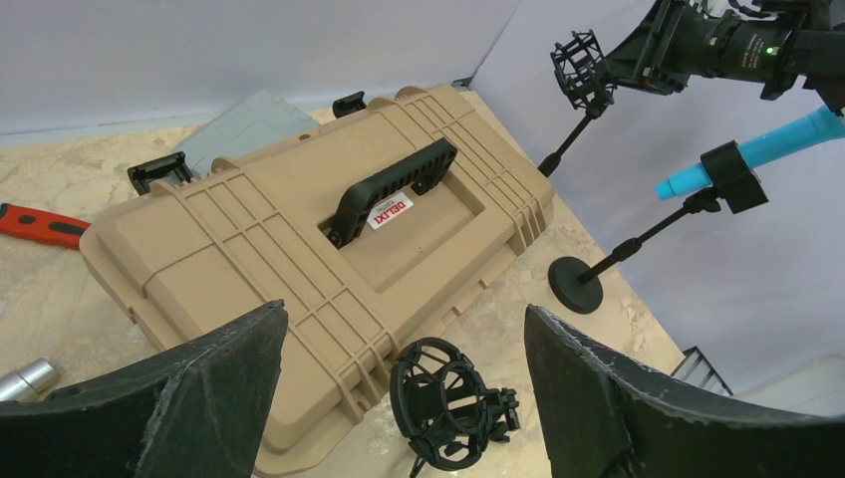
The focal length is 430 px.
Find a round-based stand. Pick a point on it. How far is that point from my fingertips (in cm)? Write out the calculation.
Where the fingertips would meet: at (406, 313), depth: about 14.8 cm
Round-based stand: at (579, 296), depth: about 74.1 cm
Ahead = object depth - fingertip depth = 74.1 - 14.8 = 59.3 cm
Right of the fingertips: about 26.8 cm
Down from the fingertips: about 6.9 cm
Straight-line distance = sqrt(ahead^2 + right^2 + down^2) = sqrt(59.3^2 + 26.8^2 + 6.9^2) = 65.4 cm
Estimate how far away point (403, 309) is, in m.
0.351
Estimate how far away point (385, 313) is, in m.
0.342
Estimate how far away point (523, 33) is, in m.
0.887
